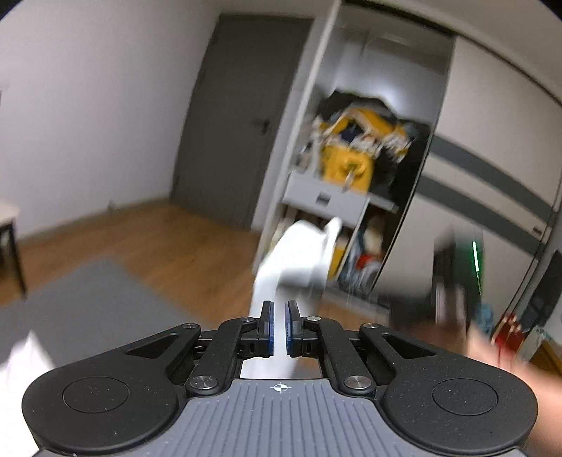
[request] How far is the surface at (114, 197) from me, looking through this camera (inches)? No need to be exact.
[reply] ~69 inches
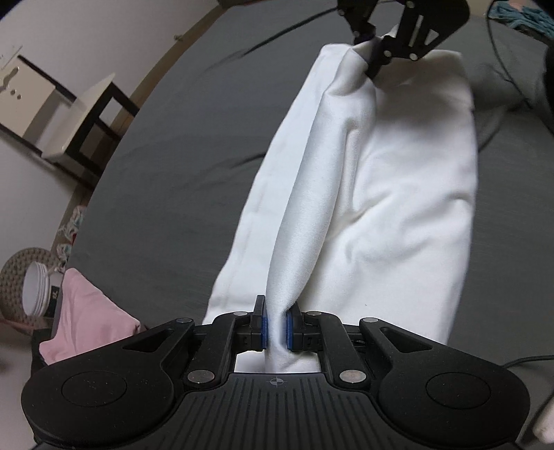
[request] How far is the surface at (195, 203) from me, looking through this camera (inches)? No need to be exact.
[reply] ~11 inches
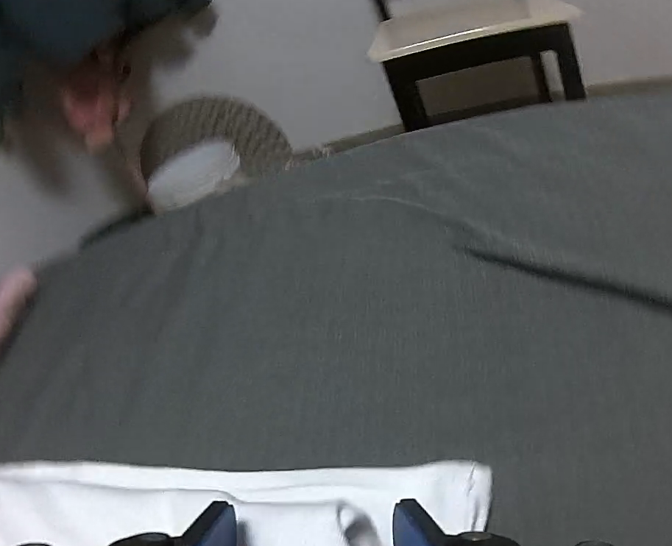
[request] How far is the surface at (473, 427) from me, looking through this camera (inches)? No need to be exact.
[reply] ~7 inches
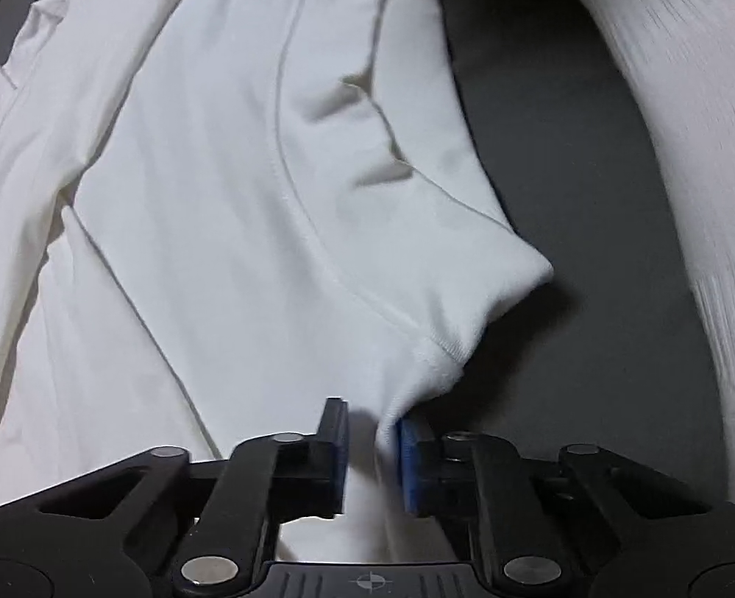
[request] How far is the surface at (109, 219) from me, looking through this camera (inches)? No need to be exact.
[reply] ~10 inches
